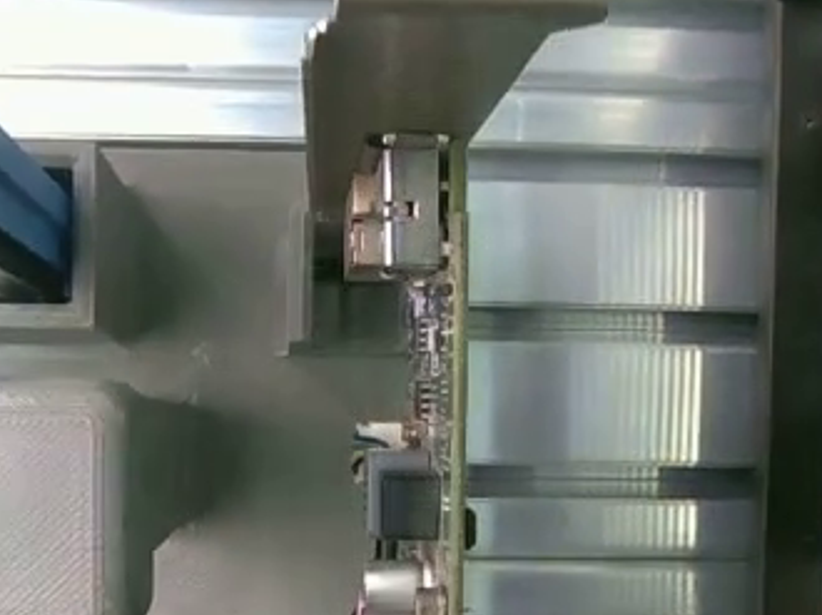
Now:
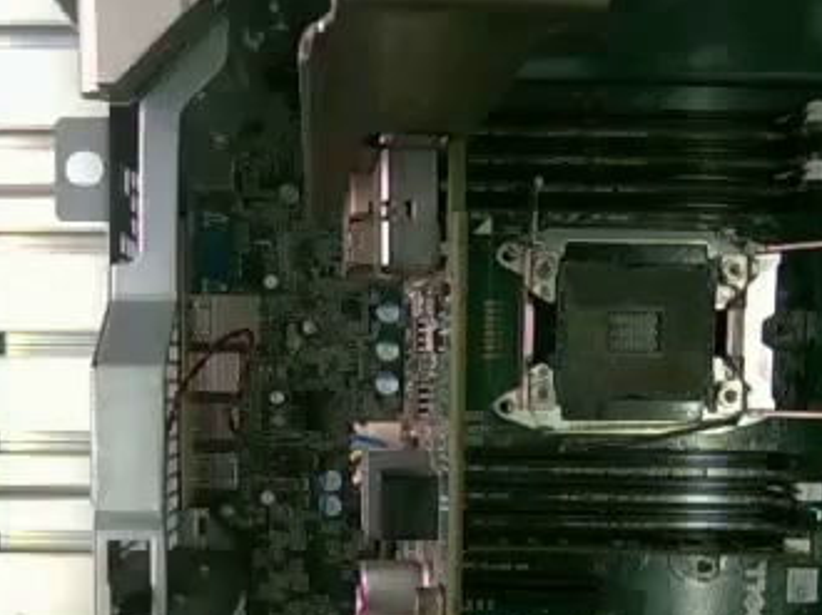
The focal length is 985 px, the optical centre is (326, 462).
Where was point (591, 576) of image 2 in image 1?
out of view
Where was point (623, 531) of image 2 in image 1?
out of view
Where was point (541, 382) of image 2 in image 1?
out of view
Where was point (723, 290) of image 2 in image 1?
out of view
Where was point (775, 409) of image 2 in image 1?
out of view
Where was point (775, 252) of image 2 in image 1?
out of view
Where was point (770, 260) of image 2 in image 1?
out of view
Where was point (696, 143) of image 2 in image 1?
out of view
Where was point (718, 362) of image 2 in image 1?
out of view
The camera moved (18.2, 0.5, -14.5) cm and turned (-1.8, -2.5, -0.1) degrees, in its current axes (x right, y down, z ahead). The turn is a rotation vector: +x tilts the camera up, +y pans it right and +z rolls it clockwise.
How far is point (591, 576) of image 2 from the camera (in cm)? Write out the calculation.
Same point in image 1: out of view, so can't triangulate
Depth ≈ 36.9 cm
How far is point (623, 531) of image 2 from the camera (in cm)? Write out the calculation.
Same point in image 1: out of view, so can't triangulate
Depth ≈ 36.7 cm
